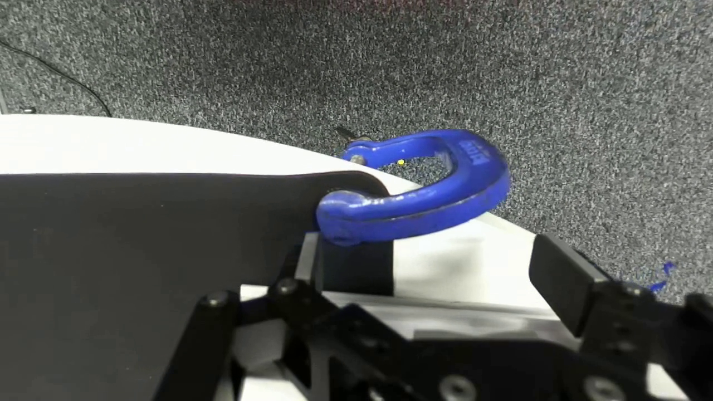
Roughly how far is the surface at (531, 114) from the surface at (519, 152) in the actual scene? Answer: Around 9.1 cm, point to point.
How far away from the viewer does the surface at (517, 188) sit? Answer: Its depth is about 93.7 cm.
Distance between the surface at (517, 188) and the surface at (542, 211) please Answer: I'd say 9.2 cm.
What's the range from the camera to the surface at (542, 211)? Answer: Roughly 95.4 cm.
